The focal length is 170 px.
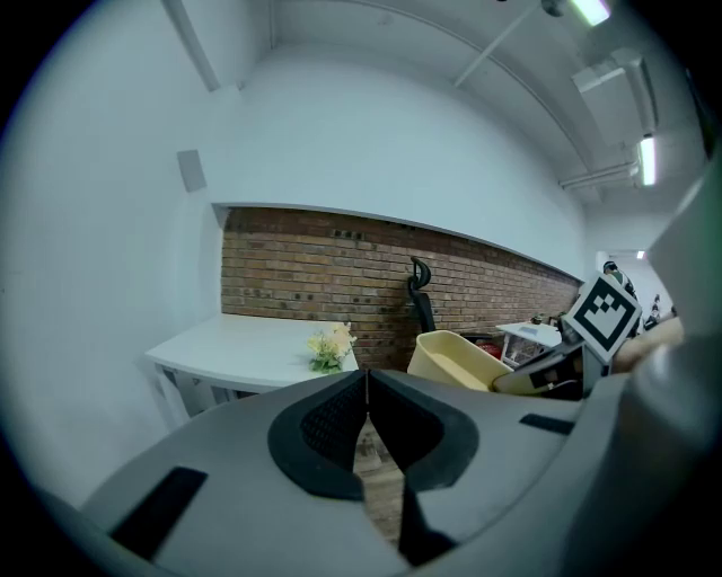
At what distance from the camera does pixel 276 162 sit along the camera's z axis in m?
0.77

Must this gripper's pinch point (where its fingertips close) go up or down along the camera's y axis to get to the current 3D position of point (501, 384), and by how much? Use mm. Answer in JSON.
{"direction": "down", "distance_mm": 77}

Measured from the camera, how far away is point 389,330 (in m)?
1.16

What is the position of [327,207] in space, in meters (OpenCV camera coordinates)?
(-0.193, -0.434, 0.864)

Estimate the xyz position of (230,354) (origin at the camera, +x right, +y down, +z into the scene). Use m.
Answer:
(-0.487, 0.245, 0.511)

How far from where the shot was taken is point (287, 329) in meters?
0.84

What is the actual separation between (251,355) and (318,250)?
0.69m

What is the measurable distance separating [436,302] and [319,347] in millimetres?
987

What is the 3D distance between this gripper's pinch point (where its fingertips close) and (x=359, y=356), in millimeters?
1105

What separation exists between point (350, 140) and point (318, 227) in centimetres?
57.6

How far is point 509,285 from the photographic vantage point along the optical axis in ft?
4.64

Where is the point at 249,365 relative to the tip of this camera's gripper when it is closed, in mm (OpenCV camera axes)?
(-384, 205, 366)

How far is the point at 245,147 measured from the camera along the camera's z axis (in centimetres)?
70.7

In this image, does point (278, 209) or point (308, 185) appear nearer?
point (308, 185)

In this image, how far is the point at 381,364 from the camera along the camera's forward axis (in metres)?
1.17

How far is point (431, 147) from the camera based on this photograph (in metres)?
0.96

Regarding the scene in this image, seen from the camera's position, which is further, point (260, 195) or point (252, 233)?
point (252, 233)

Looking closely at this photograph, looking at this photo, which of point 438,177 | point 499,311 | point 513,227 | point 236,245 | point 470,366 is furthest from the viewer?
point 499,311

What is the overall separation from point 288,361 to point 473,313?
56.60 inches

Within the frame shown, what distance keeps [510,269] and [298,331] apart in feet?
6.37

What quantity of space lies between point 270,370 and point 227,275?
0.77 meters

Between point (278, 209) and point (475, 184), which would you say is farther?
point (475, 184)

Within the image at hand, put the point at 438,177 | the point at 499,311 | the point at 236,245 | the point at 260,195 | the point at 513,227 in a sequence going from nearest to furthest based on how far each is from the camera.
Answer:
the point at 260,195
the point at 236,245
the point at 438,177
the point at 513,227
the point at 499,311

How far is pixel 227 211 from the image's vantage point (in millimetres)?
852

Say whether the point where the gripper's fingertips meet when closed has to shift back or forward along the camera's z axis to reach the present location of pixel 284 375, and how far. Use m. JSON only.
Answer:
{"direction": "forward", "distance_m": 0.355}

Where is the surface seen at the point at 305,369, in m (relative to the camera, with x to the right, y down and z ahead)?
(-0.193, 0.271, 0.520)

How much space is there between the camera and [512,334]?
43.12 inches
